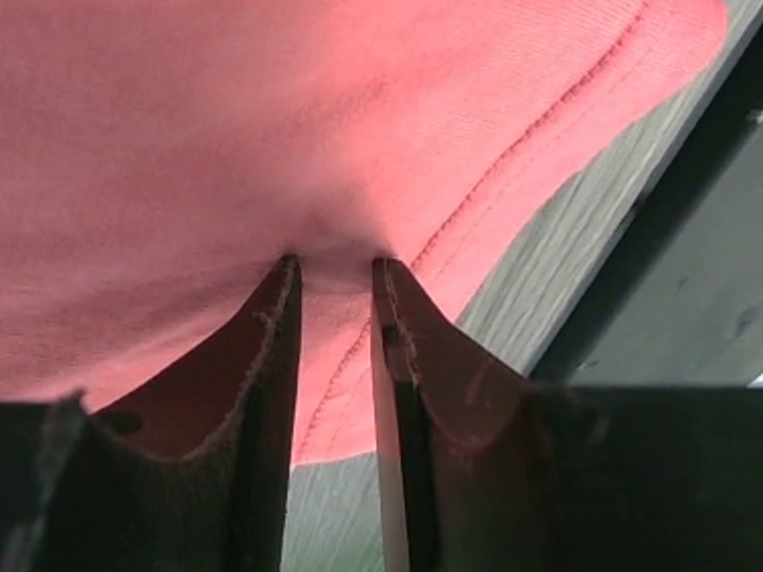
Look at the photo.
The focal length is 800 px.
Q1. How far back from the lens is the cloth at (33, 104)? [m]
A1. Approximately 0.099 metres

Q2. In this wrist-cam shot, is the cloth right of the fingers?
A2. Nope

